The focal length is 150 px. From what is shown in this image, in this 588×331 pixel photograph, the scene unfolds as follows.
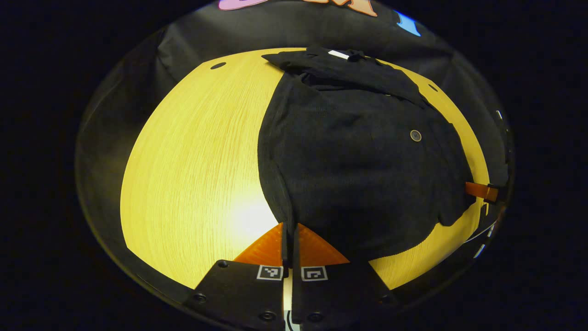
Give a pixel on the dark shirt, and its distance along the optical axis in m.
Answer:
(358, 156), 0.139 m

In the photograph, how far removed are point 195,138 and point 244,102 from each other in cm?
9.6

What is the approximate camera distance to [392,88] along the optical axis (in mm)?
182

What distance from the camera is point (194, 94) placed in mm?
226

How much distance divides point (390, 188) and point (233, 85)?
0.31m

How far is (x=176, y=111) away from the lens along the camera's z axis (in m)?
0.20

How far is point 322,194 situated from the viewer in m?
0.13

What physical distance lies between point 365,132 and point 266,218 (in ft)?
0.50

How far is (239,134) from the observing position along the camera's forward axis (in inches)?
6.65

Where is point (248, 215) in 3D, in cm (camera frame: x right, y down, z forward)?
(-4.5, 5.4, 13.1)

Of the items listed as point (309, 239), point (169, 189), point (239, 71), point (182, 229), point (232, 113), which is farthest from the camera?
point (239, 71)

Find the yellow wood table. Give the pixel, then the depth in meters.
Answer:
[193, 161], 0.156 meters

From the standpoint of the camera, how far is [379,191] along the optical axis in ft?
0.41

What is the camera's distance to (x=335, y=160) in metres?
0.14

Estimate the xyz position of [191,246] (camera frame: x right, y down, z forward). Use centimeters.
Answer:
(-11.9, 10.4, 11.2)

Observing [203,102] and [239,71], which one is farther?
[239,71]

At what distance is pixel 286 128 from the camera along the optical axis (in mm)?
159

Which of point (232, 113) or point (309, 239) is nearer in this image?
point (309, 239)

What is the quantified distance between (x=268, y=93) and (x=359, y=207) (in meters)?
0.22
